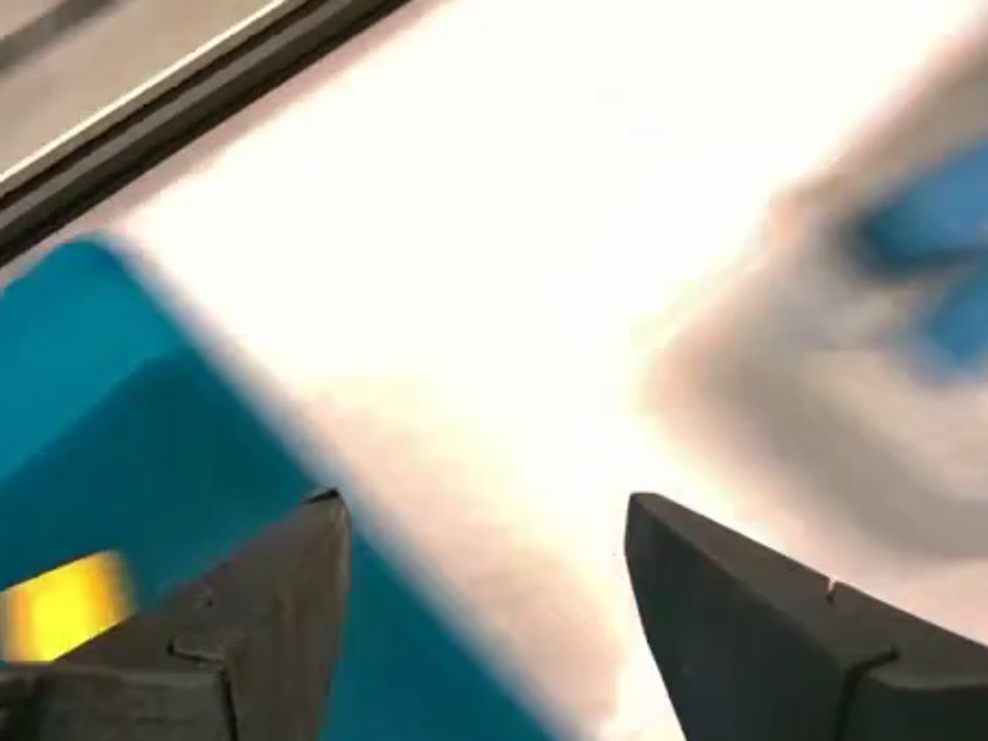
[request] Would you need to slide right to line up with the yellow block at [64, 605]?
[A] Yes
[B] No
[reply] [B] No
[request] I'd like the distance from the camera to the yellow block at [64, 605].
[A] 1.250 m
[B] 0.245 m
[C] 0.421 m
[D] 0.726 m
[reply] [B] 0.245 m
